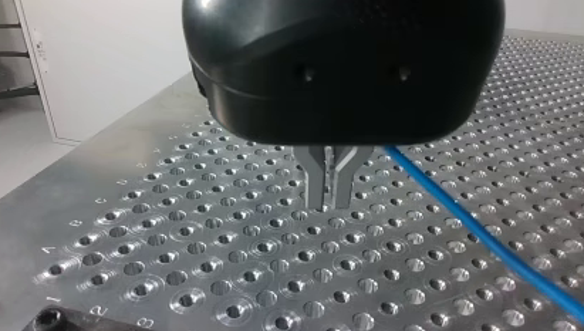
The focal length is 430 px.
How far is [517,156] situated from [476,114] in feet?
0.24

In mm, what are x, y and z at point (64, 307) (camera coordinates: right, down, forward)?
(-89, 56, 169)

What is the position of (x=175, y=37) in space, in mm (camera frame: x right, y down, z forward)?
(-349, -383, 1313)

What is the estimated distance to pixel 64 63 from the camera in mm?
1460

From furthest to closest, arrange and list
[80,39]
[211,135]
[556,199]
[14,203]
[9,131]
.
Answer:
[9,131], [80,39], [211,135], [556,199], [14,203]

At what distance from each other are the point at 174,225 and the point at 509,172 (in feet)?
0.70

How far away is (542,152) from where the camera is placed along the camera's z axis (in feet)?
1.02

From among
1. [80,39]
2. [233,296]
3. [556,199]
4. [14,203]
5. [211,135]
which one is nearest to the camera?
[233,296]

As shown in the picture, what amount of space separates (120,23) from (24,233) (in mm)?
1284

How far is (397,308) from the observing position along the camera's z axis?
177 millimetres

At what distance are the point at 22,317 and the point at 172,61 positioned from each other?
1280 mm

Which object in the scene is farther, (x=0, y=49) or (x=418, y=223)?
(x=0, y=49)

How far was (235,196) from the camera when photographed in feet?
0.79

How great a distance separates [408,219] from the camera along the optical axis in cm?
23.2

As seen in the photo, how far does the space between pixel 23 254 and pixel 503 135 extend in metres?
0.32

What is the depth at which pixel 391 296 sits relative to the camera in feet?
0.60

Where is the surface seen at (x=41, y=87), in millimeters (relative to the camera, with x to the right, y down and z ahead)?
(-876, -273, 1535)

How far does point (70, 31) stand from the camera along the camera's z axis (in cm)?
139.5

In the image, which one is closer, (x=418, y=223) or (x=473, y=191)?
(x=418, y=223)

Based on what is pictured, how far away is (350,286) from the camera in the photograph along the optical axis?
18.7 centimetres

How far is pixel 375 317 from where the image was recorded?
173mm
